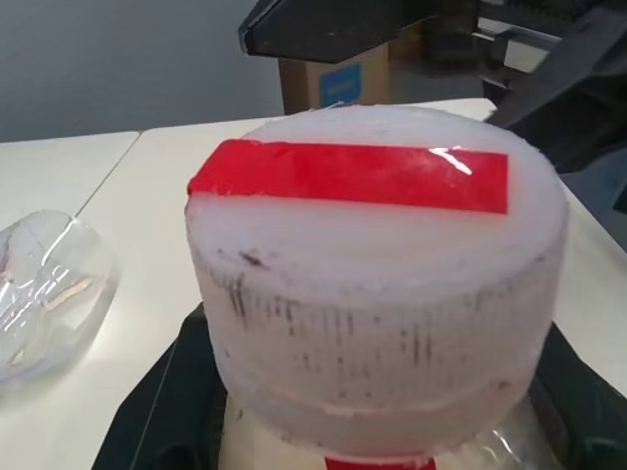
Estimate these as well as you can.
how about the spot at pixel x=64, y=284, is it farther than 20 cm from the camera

yes

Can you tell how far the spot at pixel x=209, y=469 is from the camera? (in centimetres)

roughly 6.2 cm

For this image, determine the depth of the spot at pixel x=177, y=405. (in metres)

roughly 0.063 m

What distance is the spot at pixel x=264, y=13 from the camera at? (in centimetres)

roughly 11.7 cm

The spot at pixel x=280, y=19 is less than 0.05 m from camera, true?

no

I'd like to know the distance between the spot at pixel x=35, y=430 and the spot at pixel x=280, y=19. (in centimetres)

roughly 23.0 cm

